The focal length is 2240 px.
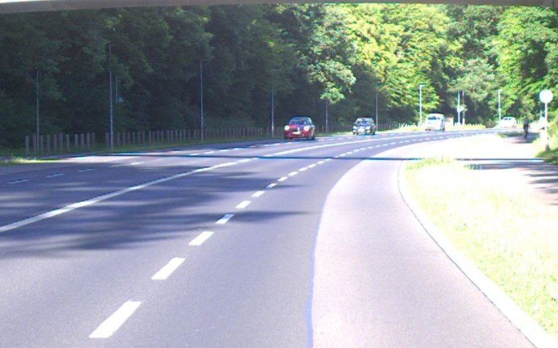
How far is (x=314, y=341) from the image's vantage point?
14835mm

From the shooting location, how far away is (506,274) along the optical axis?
21.8 meters

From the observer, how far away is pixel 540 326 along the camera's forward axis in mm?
16488

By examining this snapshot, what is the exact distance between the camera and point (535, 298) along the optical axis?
18.9 metres

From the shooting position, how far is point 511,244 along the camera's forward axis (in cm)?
2563

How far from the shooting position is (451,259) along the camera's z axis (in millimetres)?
24042

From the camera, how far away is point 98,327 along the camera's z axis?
15.6 metres
